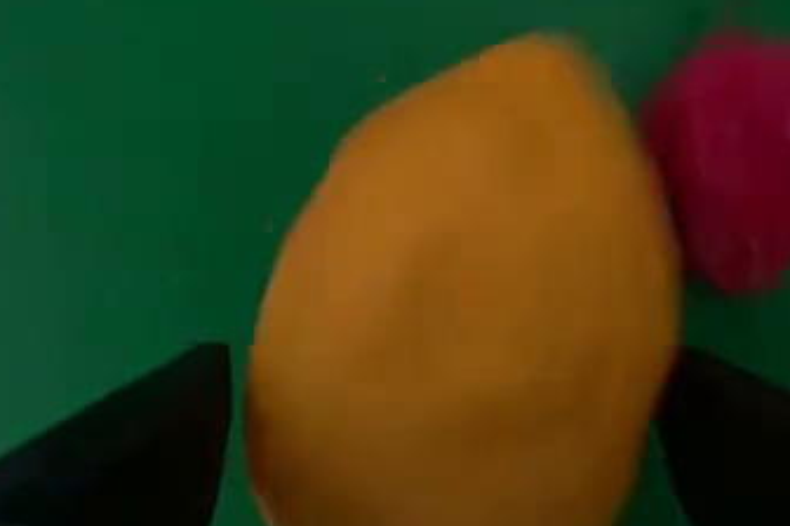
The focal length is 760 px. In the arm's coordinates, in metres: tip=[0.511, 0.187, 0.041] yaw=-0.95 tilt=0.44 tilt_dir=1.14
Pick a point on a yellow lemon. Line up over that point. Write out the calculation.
Yellow lemon: at (462, 336)
Where the gripper would land: (461, 382)
Gap right in the picture ≈ 0.004 m
Gap up in the picture ≈ 0.008 m
Picture right, in the arm's axes = (cos(yaw), sin(yaw)) = (cos(-0.95), sin(-0.95)) = (0.582, -0.813)
Picture up, in the arm's axes = (-sin(yaw), cos(yaw)) = (0.813, 0.582)
Move = gap right · picture right + gap up · picture up = 0.004 · (0.582, -0.813) + 0.008 · (0.813, 0.582) = (0.009, 0.001) m
New position = tip + move = (0.511, 0.187) + (0.009, 0.001) = (0.520, 0.188) m
Length of the move = √(0.009² + 0.001²) = 0.009 m
Lined up already (within 0.02 m)? 0.009 < 0.02, so yes
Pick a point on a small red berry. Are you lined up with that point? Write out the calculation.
Small red berry: at (751, 153)
Where the gripper would land: (461, 382)
Gap right in the picture ≈ 0.040 m
Gap up in the picture ≈ 0.033 m
Picture right, in the arm's axes = (cos(yaw), sin(yaw)) = (cos(-0.95), sin(-0.95)) = (0.582, -0.813)
Picture up, in the arm's axes = (-sin(yaw), cos(yaw)) = (0.813, 0.582)
Move = gap right · picture right + gap up · picture up = 0.040 · (0.582, -0.813) + 0.033 · (0.813, 0.582) = (0.050, -0.013) m
New position = tip + move = (0.511, 0.187) + (0.050, -0.013) = (0.561, 0.174) m
Length of the move = √(0.050² + (-0.013)²) = 0.052 m
Lined up (within 0.02 m)? 0.052 ≥ 0.02, so no
